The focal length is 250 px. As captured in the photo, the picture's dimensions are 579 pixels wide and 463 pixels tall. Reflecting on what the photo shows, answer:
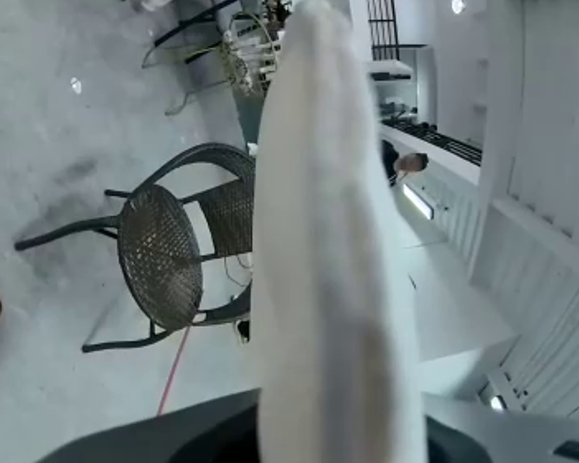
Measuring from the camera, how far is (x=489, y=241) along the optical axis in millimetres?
2122

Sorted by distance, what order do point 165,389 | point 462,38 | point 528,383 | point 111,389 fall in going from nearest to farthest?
1. point 111,389
2. point 165,389
3. point 528,383
4. point 462,38

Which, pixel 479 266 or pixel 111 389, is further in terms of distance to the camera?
pixel 479 266

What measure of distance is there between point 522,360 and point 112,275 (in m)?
3.32

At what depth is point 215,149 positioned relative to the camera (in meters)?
0.62

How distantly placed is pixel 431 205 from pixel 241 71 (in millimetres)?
2913

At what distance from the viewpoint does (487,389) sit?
7.419ft

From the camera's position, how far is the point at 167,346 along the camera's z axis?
1.00m

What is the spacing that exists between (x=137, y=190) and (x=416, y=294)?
2816mm

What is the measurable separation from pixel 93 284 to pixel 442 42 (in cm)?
745.9

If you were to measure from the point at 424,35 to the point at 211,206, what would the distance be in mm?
7369

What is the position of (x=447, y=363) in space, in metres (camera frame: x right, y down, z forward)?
(1.522, 1.280, 1.935)

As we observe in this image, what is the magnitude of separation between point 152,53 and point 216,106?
0.65 meters

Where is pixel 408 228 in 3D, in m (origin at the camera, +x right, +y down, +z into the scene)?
(1.863, -0.071, 3.657)

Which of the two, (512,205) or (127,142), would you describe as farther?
(512,205)

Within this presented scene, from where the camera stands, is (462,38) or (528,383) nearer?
(528,383)

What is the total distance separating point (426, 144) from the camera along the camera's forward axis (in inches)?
140.81

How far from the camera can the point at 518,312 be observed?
1.80 metres

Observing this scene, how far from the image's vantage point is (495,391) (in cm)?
191.1

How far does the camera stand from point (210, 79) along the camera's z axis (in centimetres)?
172.3

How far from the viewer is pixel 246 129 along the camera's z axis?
2026mm

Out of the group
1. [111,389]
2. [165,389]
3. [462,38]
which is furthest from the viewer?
[462,38]

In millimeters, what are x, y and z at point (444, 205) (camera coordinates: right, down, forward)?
(2206, -411, 3170)
